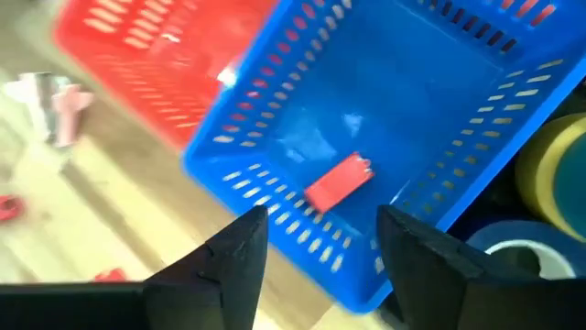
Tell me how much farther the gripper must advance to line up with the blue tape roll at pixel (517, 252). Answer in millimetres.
24 mm
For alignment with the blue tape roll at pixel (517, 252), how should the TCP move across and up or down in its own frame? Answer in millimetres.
Right 96 mm; down 35 mm
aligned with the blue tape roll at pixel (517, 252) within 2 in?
No
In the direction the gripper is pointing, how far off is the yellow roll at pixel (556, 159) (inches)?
1.0 in
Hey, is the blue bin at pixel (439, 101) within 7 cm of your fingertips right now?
No
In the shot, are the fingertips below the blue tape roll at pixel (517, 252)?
No
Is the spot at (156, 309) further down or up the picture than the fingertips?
Down
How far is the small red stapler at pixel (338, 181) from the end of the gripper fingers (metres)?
0.050 m
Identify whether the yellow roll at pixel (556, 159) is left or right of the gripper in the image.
Right
